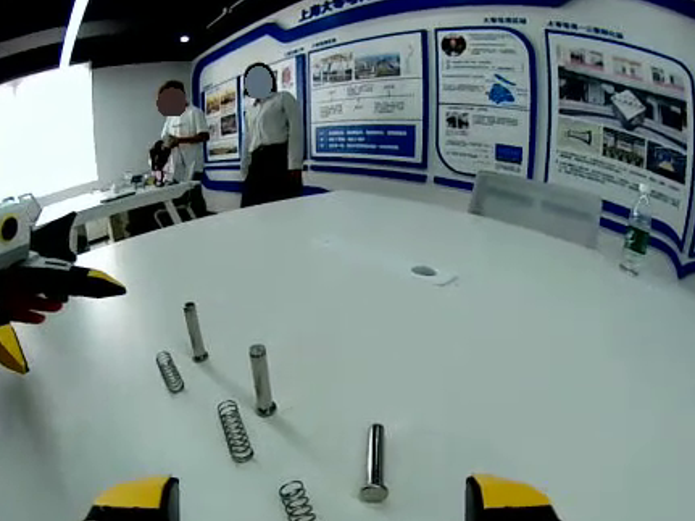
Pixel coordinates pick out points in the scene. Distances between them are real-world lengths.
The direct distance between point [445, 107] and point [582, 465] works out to 227 centimetres.
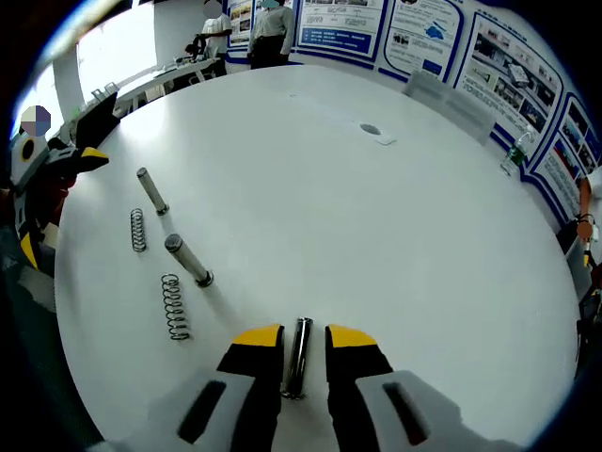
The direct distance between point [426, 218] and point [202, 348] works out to 26 centimetres.
